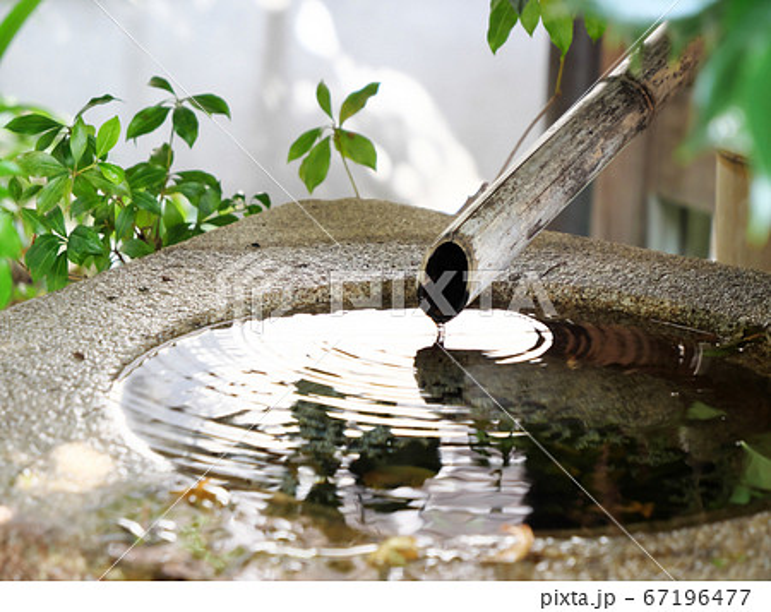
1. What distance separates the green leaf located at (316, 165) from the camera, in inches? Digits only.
57.3
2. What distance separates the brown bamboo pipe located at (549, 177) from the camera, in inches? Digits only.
45.4
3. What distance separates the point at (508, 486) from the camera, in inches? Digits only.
37.0
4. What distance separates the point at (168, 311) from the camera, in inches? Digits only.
45.4
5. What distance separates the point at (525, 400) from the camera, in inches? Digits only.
41.0
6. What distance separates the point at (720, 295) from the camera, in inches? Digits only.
47.2
